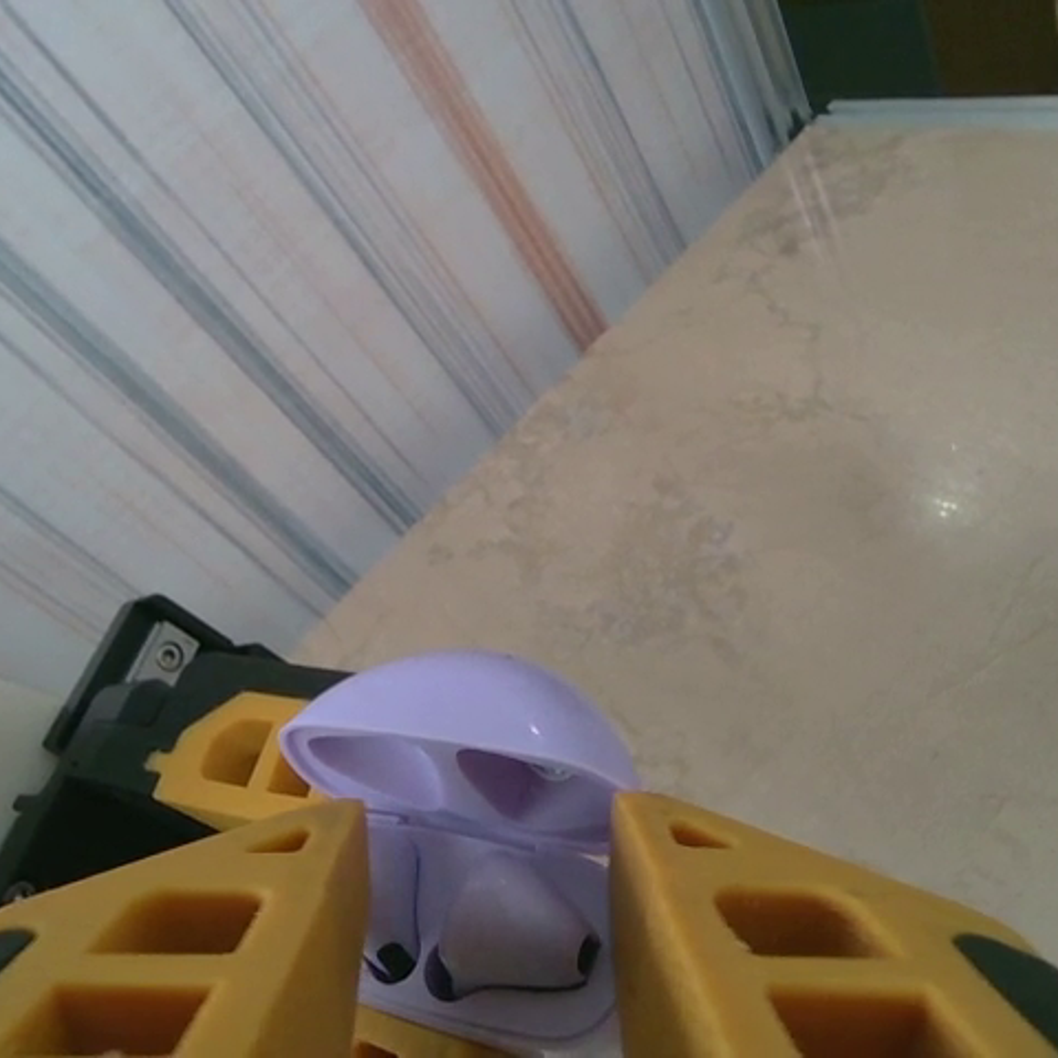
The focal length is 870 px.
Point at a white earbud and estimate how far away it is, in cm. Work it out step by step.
Position in the image: (514, 935)
Edge pixels: (447, 914), (588, 976)
Span in the image = sqrt((588 - 447)^2 + (976 - 914)^2) = 154 px
Real span: about 1.6 cm
Depth = focal length * real span / span in the image = 870 * 1.6 / 154 = 9.0 cm
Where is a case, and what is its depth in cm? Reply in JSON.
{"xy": [474, 754], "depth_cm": 9.6}
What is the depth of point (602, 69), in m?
0.661
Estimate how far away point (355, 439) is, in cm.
66.9
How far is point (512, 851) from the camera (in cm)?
9.6
